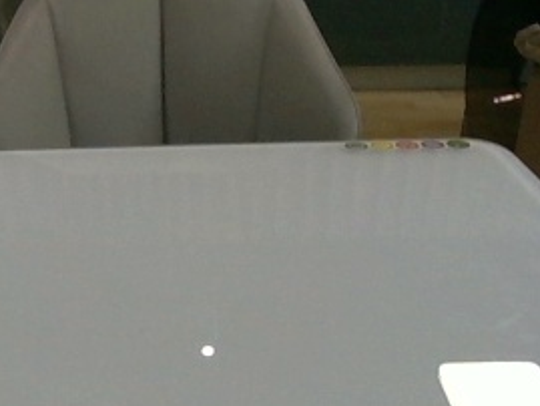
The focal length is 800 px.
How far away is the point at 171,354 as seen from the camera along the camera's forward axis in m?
0.55

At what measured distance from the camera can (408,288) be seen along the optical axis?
2.133 feet

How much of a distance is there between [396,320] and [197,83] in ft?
1.74

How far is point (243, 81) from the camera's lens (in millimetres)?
1044

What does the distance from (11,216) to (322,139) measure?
0.42 metres

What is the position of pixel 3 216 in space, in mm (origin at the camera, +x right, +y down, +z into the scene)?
(-252, 12, 733)

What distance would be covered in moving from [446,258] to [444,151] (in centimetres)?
24.1

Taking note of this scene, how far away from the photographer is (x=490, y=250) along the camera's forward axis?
2.356 feet

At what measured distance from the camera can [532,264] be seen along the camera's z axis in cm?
69.9

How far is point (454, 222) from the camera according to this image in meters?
0.76

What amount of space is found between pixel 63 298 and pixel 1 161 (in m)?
0.29

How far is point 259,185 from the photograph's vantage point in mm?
818

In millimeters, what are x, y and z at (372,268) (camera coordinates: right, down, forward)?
(83, 55, 677)

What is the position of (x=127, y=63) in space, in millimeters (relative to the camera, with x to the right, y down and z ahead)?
(-183, -177, 1018)

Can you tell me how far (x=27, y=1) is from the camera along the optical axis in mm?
1003

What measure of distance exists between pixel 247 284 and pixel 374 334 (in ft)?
0.36

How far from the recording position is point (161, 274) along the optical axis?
0.65 metres

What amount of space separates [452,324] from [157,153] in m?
0.40
